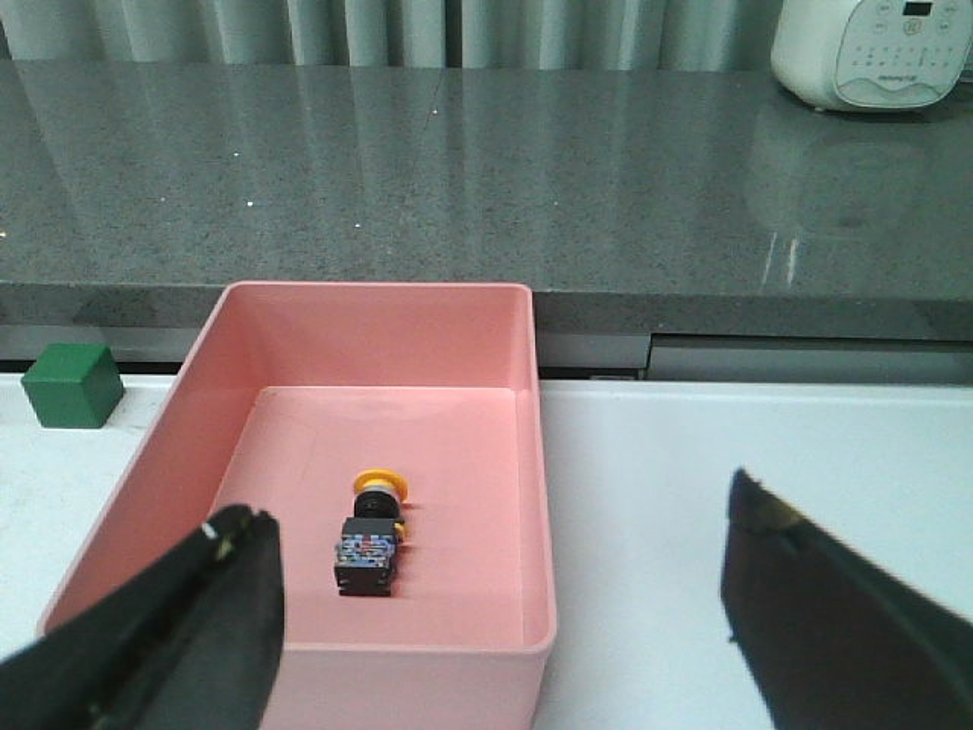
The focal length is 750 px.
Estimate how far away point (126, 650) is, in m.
0.08
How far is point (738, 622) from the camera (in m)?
0.11
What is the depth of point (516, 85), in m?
1.03
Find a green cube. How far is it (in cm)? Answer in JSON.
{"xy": [72, 384], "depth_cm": 58.0}
